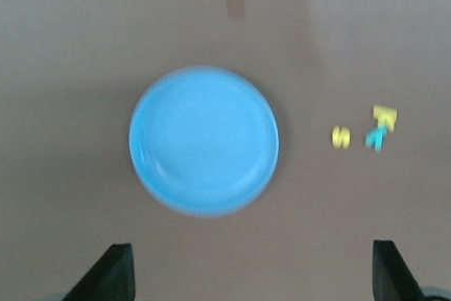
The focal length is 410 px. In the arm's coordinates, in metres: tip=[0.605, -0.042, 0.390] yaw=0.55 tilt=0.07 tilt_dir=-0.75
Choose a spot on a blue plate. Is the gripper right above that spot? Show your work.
Blue plate: at (202, 129)
Where the gripper would land: (268, 96)
Offset right in the image ~ -0.092 m
Offset up in the image ~ -0.042 m
Image right, in the arm's axes = (cos(yaw), sin(yaw)) = (cos(0.55), sin(0.55)) = (0.853, 0.523)
Image up, in the arm's axes = (-sin(yaw), cos(yaw)) = (-0.523, 0.853)
Move = offset right * image right + offset up * image up = -0.092 * (0.853, 0.523) + (-0.042) * (-0.523, 0.853) = (-0.057, -0.084) m
New position = tip + move = (0.605, -0.042) + (-0.057, -0.084) = (0.548, -0.126) m
Length of the move = sqrt((-0.057)**2 + (-0.084)**2) = 0.102 m
Lined up (within 0.02 m)? 0.102 >= 0.02, so no
